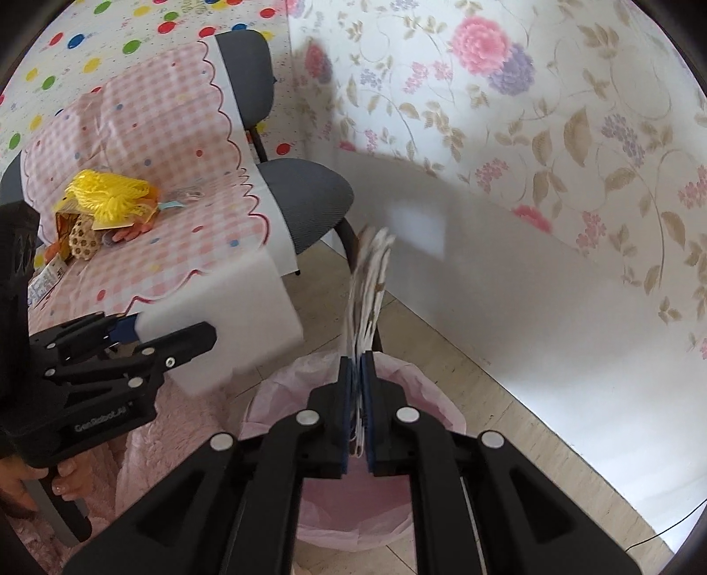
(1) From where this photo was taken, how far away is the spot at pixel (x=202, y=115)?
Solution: Approx. 15.7in
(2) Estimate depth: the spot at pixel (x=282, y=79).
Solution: Approx. 25.1in
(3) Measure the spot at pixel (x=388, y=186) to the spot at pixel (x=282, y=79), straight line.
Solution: Approx. 20.8in
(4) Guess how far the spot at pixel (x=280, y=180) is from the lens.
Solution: Approx. 14.0in
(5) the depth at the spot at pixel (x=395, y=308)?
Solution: Approx. 31.7in
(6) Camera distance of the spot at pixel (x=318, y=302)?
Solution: Approx. 33.2in
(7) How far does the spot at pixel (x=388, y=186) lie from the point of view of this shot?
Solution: Approx. 23.9in
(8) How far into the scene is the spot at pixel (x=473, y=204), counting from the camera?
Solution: Approx. 17.2in
